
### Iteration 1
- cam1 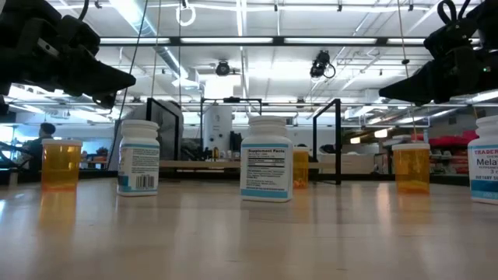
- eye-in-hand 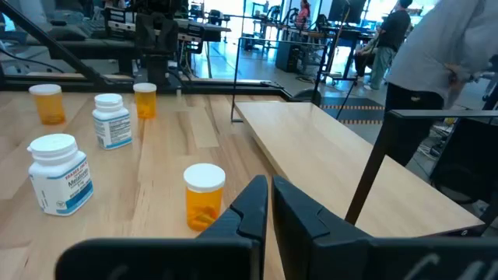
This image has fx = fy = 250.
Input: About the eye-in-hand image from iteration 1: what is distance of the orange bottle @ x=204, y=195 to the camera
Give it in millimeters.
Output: About 263 millimetres

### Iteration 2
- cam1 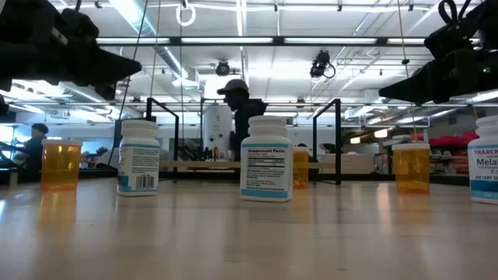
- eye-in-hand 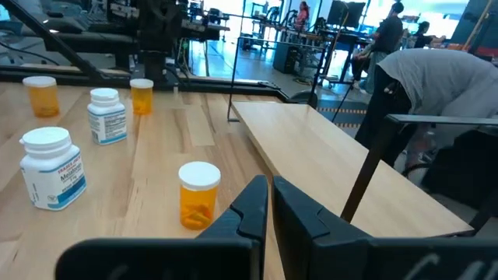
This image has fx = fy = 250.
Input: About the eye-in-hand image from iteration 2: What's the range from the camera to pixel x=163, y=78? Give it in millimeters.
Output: About 679 millimetres
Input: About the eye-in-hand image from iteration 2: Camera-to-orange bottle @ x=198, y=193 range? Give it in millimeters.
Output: About 262 millimetres
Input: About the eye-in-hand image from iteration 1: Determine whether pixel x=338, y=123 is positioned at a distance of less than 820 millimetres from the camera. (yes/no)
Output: Yes
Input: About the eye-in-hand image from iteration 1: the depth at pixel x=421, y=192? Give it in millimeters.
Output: About 329 millimetres
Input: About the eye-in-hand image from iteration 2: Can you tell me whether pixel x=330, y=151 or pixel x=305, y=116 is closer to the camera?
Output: Pixel x=330, y=151
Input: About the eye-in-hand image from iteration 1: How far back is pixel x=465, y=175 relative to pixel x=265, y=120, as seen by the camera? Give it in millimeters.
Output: About 1385 millimetres
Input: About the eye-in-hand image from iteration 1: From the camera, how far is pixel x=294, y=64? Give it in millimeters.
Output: About 3669 millimetres
